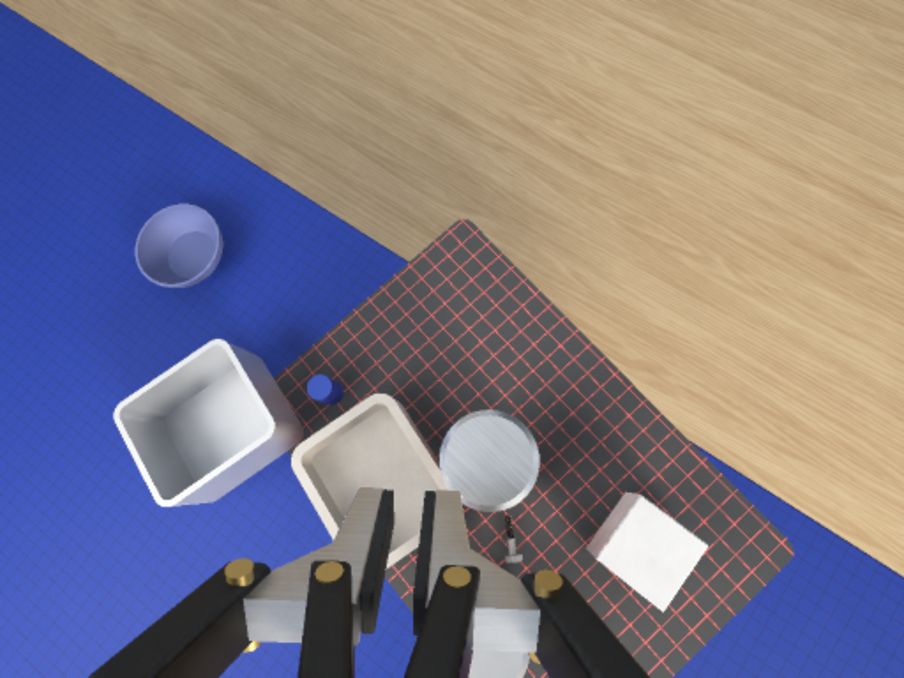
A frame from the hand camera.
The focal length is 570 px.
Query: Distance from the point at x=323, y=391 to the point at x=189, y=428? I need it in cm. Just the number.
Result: 14.1
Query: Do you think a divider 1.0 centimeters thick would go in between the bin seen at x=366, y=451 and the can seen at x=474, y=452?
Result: No
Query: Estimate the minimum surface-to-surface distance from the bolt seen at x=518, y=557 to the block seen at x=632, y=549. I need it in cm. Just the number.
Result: 5.2
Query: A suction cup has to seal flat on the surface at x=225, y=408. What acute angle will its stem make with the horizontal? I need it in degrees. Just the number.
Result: 90
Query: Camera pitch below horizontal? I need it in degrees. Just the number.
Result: 76
